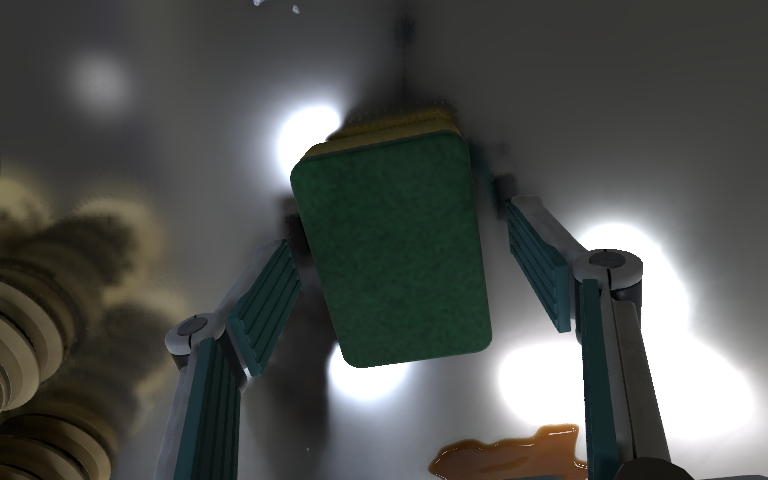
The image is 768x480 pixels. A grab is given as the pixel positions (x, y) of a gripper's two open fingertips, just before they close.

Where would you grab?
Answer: [[303, 255], [499, 222]]

